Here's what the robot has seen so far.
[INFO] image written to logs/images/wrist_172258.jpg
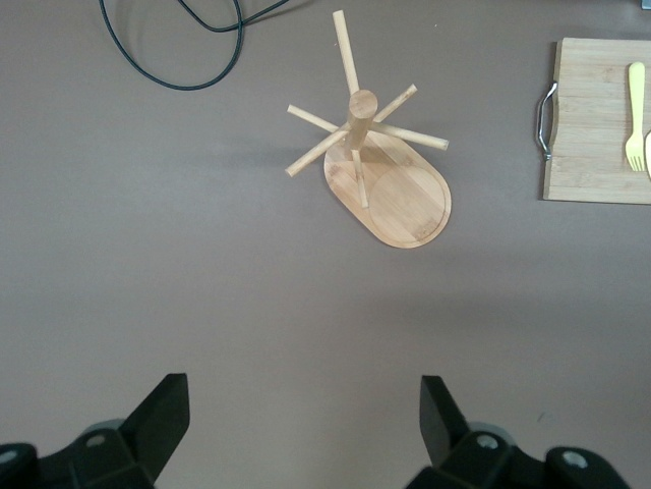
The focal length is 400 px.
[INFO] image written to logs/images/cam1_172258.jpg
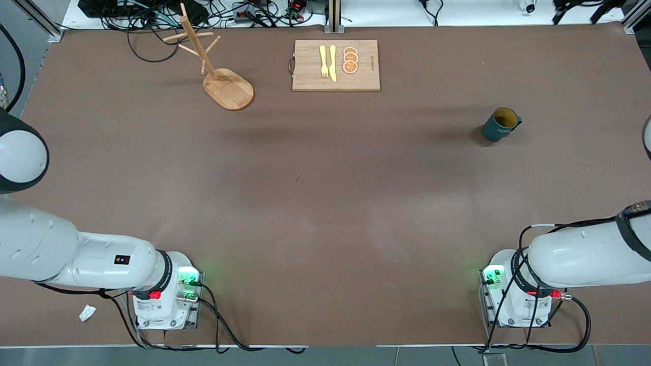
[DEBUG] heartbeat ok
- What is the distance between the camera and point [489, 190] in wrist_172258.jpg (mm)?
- approx. 623 millimeters
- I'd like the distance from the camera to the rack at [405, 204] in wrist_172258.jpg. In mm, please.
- approx. 618 millimeters
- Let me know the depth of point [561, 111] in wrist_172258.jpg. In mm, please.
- approx. 594 millimeters
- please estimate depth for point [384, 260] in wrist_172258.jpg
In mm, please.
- approx. 635 millimeters
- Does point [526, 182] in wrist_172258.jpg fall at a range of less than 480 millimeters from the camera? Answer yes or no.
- no
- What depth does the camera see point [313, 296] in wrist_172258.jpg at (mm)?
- approx. 641 millimeters
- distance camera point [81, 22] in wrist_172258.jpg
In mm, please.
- approx. 607 millimeters
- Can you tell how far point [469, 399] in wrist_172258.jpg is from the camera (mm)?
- approx. 654 millimeters
